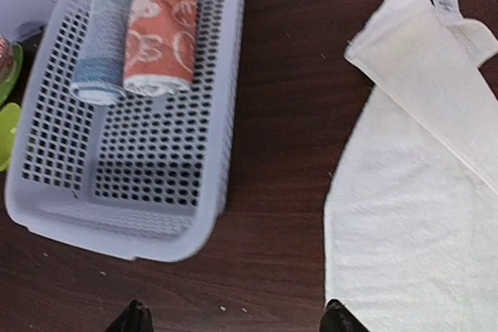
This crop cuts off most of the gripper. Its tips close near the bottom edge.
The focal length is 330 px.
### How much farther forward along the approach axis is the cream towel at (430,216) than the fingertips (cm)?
about 13.0 centimeters

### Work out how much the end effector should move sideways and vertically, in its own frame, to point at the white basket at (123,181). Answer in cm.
left: 12.5 centimeters / down: 10.2 centimeters

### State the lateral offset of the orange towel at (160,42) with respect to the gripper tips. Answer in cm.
left: 7.5 centimeters

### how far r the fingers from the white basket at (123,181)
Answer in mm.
about 304 millimeters

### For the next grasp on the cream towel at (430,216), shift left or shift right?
right

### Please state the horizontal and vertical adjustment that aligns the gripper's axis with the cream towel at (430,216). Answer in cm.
right: 16.8 centimeters / down: 6.5 centimeters

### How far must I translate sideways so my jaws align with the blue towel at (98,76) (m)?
left: 0.152 meters

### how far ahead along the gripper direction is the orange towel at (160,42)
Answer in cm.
about 28.6 centimeters

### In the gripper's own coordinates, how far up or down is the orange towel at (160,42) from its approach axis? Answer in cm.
up: 5.1 centimeters

